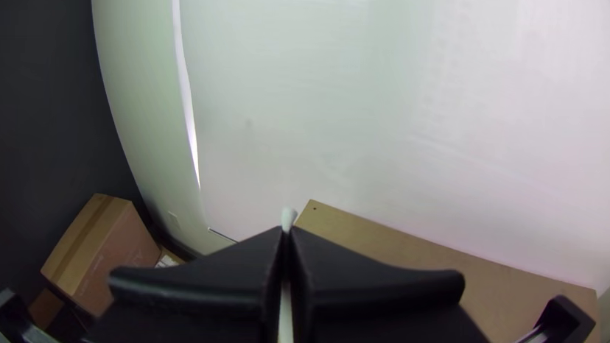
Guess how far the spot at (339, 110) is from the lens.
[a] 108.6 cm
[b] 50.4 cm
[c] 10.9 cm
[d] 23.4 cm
b

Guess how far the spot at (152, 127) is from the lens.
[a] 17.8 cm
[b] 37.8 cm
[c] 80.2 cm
c

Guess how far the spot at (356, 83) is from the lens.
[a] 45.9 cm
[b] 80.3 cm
a

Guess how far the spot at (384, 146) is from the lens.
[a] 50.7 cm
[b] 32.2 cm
a

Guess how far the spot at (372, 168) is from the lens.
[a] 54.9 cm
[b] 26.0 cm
a

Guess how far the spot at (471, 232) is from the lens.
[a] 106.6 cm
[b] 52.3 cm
b

